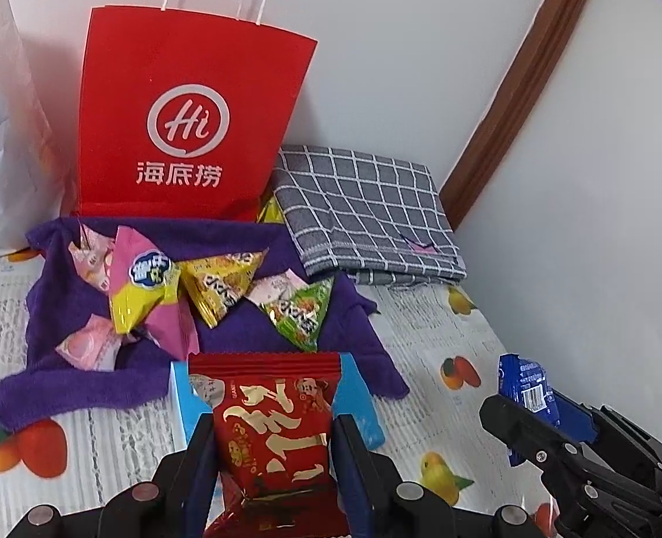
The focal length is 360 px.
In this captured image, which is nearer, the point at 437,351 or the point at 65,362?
the point at 65,362

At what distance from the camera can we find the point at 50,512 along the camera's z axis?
0.05m

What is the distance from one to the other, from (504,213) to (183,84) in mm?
634

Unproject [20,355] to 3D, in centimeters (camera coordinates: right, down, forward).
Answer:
(-26.5, 6.3, 21.5)

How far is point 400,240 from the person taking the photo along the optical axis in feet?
1.78

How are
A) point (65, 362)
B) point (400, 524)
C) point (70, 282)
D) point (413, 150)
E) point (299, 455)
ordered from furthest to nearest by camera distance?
point (413, 150)
point (70, 282)
point (65, 362)
point (299, 455)
point (400, 524)

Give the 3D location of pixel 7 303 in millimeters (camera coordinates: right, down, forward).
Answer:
(-311, 17, 242)

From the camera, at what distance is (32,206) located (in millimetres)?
278

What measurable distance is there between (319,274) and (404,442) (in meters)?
0.22

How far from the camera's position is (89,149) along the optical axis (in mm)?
289

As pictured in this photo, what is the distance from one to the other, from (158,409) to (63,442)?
0.280 ft

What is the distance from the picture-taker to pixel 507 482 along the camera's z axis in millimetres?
333

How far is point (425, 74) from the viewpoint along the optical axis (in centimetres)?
54.1

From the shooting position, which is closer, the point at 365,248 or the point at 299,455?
the point at 299,455

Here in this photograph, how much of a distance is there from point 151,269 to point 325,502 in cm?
23.3

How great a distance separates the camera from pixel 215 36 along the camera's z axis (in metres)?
0.28

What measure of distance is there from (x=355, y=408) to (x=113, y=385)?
0.613 feet

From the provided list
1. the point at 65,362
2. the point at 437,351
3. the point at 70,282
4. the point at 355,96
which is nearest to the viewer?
the point at 65,362

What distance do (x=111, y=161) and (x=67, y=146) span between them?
0.13 metres

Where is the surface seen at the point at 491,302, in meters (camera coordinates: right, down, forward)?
(0.349, 0.058, 0.718)

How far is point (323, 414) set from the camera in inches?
4.22

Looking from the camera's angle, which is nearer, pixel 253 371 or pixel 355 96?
pixel 253 371

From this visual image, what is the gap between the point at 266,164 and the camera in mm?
407
